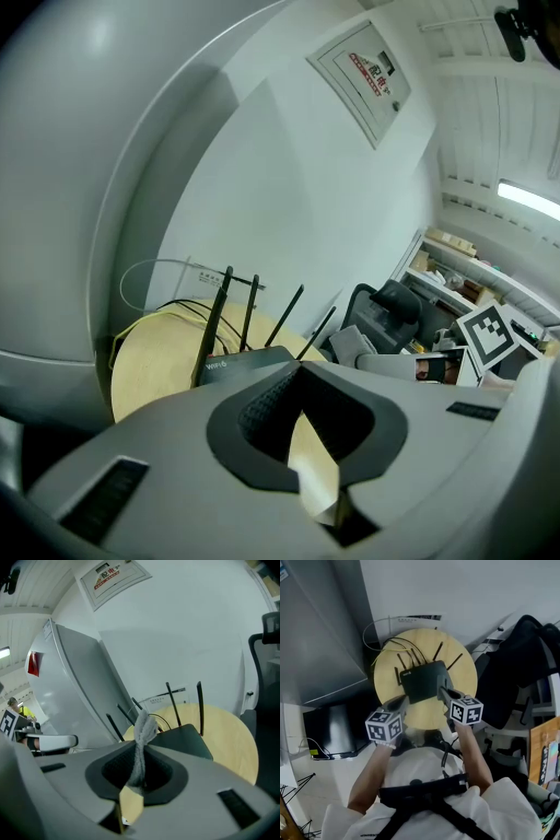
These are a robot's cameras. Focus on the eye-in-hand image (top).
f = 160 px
Question: From the router near [243, 362], how far is point [415, 173]? I need it in centimetres.
Answer: 198.1 centimeters

Question: From point [392, 323], how far is point [278, 187]? I need it in centimetres.
Answer: 100.9 centimeters

Question: From point [402, 340], how far is point [268, 372]? I need it in centimetres.
Answer: 116.3 centimeters

Question: From point [358, 336], how far is point [404, 372]? I need it in centimetres.
Answer: 7.8 centimeters

Question: What's the camera depth reading for point [358, 336]? I need it in centimetres.
Answer: 20.9 centimeters

Question: For this image, determine the depth of point [402, 340]. I need it in centimetres.
Answer: 86.2 centimeters

